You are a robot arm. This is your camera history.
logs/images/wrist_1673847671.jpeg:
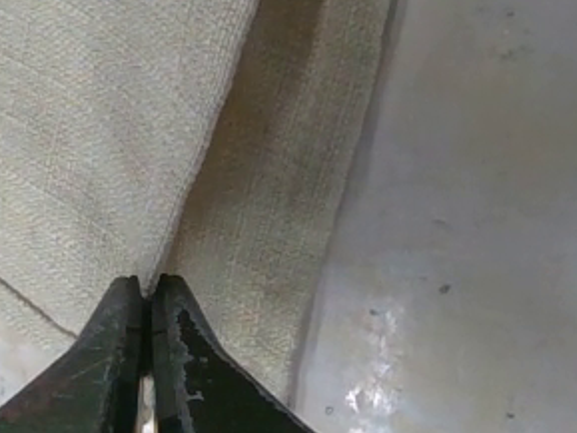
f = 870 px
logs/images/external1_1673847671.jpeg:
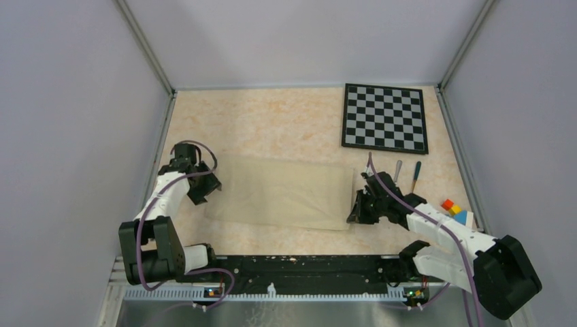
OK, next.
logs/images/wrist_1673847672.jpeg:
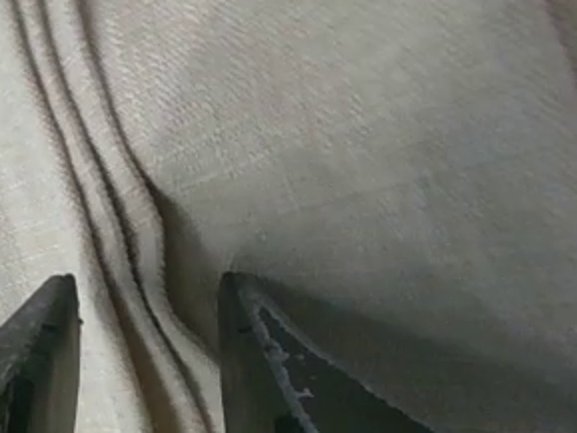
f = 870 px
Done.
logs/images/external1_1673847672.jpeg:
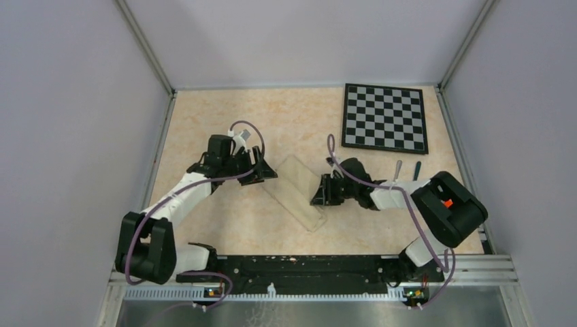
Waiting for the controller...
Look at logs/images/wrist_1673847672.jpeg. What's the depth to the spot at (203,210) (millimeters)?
150 millimeters
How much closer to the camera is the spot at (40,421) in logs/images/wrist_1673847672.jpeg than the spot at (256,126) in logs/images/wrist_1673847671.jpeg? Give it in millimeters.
53 millimeters
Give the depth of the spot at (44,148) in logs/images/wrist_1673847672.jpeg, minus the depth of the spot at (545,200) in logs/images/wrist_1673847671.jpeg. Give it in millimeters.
29 millimeters
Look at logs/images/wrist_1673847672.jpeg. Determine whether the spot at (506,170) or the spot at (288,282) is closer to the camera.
the spot at (506,170)
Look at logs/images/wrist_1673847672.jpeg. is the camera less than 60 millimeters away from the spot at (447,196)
no
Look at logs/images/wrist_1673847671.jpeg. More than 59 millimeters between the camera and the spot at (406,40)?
yes
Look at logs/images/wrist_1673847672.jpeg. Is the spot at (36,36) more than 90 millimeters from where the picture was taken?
yes
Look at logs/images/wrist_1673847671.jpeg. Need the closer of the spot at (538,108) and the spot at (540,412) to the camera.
the spot at (538,108)
